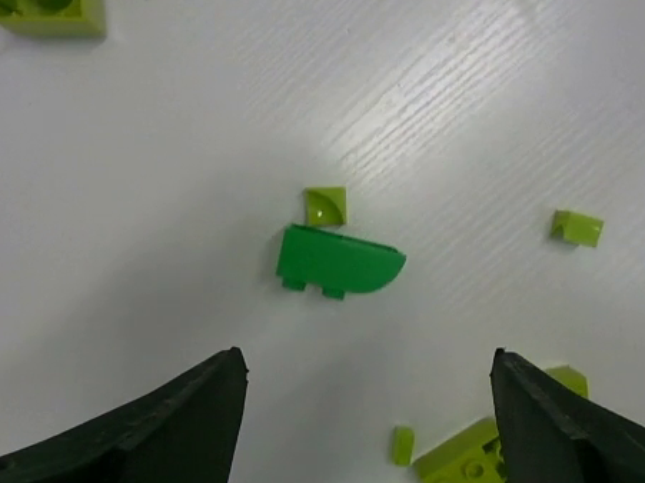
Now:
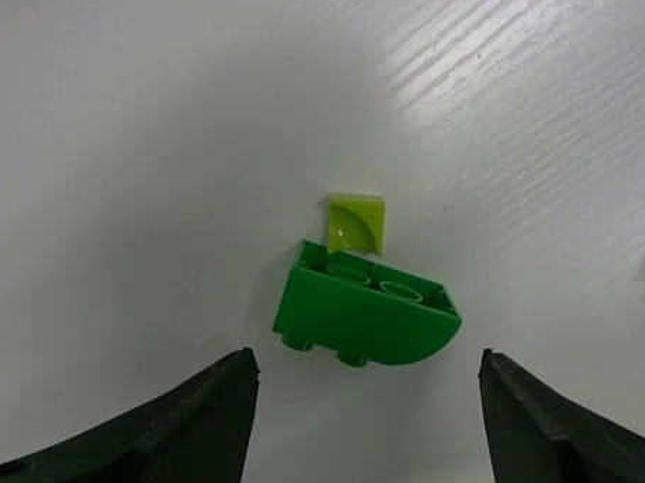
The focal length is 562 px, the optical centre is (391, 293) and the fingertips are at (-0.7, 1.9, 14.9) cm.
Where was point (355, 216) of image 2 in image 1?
[325, 198]
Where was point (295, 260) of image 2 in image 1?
[287, 228]
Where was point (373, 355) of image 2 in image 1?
[350, 286]
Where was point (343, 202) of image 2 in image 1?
[316, 189]
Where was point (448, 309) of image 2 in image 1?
[397, 252]
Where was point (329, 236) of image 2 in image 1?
[309, 215]
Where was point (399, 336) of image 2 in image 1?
[366, 271]
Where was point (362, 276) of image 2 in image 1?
[335, 237]
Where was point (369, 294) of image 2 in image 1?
[343, 243]
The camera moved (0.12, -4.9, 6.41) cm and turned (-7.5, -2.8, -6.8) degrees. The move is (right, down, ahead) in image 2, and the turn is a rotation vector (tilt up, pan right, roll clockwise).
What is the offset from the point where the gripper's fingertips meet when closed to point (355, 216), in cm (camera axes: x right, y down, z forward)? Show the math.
Same point in image 1: (325, 198)
Lens distortion: small
Corrected for the turn = (325, 198) rotated by (7.5, 2.8, 6.8) degrees = (367, 115)
Parallax in y = 115 - 216 = -101 px
Pixels from centre = 115 - 293 = -178 px
Depth = (focal length * move down - pixels from centre * move ahead) / parallax = (562 * (-4.9) - (-178) * 6.41) / (-101) = (-2753.8 - (-1140.98)) / (-101) = -1612.82 / (-101) = 16.0 cm
Right of the camera = (x - centre x) * depth / focal length = (355 - 391) * 16.0 / 562 = -1.0 cm
Down from the camera = (y - centre y) * depth / focal length = (216 - 293) * 16.0 / 562 = -2.2 cm
From the fingertips = (right, down, depth) - fingertips = (-1.0, -2.2, 16.0) - (-0.7, 1.9, 14.9) = (-0.3, -4.1, 1.1) cm
Would the fingertips close on that exact spot? no
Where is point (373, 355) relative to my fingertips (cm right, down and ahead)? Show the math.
Same point in image 1: (350, 286)
Lens distortion: small
Corrected for the turn = (350, 286) rotated by (7.5, 2.8, 6.8) degrees = (383, 209)
Parallax in y = 209 - 355 = -146 px
Pixels from centre = 209 - 293 = -84 px
Depth = (focal length * move down - pixels from centre * move ahead) / parallax = (562 * (-4.9) - (-84) * 6.41) / (-146) = (-2753.8 - (-538.44)) / (-146) = -2215.36 / (-146) = 15.2 cm
Right of the camera = (x - centre x) * depth / focal length = (373 - 391) * 15.2 / 562 = -0.5 cm
Down from the camera = (y - centre y) * depth / focal length = (355 - 293) * 15.2 / 562 = 1.7 cm
From the fingertips = (right, down, depth) - fingertips = (-0.5, 1.7, 15.2) - (-0.7, 1.9, 14.9) = (0.2, -0.2, 0.3) cm
Would the fingertips close on that exact spot? yes
